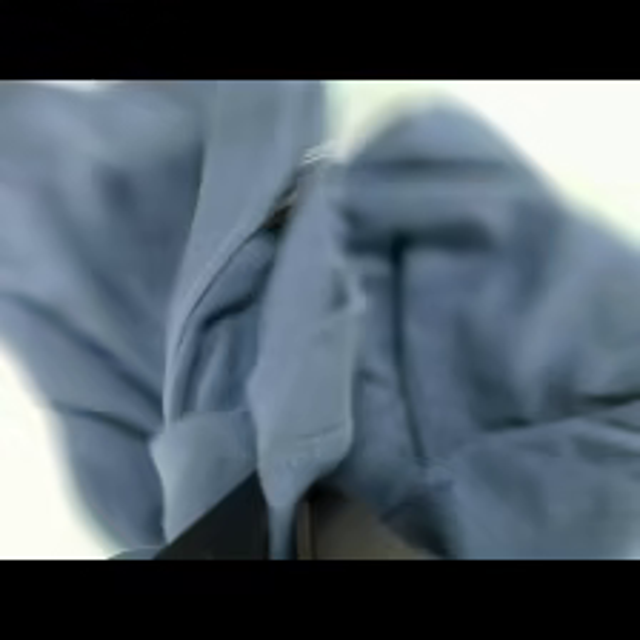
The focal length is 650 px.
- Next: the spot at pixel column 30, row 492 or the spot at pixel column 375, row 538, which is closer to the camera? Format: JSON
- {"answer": "spot at pixel column 375, row 538"}
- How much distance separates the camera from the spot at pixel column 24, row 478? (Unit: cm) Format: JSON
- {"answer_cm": 34}
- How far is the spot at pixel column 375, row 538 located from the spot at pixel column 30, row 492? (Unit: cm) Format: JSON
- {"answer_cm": 25}
